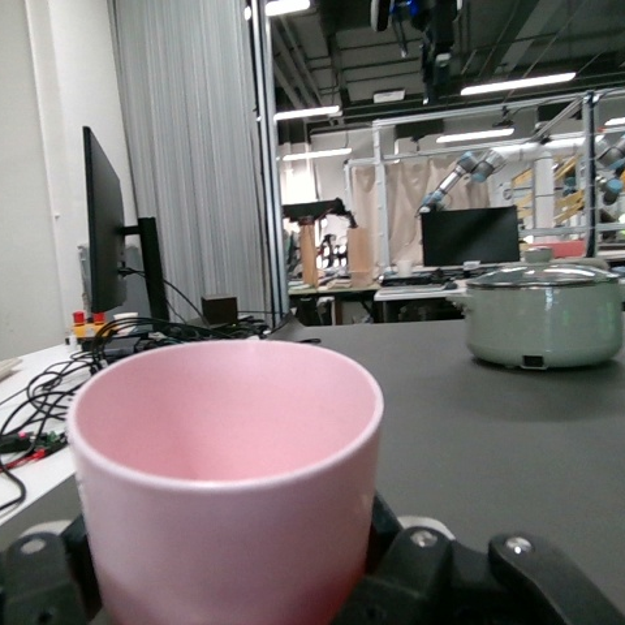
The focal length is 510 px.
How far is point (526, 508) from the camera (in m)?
0.395
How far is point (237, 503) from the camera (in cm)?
8.5
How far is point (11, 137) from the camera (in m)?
2.331
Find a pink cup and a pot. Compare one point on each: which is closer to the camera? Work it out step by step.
Pink cup: at (225, 455), depth ≈ 15.3 cm
Pot: at (543, 315), depth ≈ 77.3 cm
Comparison: 15.3 < 77.3
Closer to the camera: pink cup
